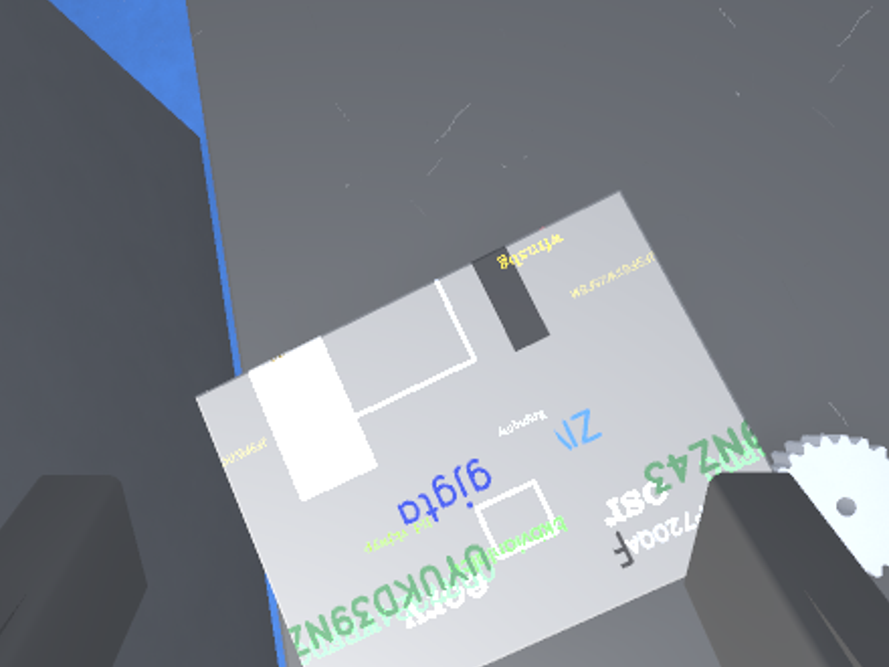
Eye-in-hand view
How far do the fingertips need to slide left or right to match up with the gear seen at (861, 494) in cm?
right: 15.2 centimetres
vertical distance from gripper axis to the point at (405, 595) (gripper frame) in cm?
down: 8.0 centimetres
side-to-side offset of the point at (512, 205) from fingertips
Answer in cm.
right: 4.0 centimetres
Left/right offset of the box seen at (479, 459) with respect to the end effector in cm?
right: 1.7 centimetres
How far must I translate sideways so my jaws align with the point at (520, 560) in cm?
right: 2.7 centimetres
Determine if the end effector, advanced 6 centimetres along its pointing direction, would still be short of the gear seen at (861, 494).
yes
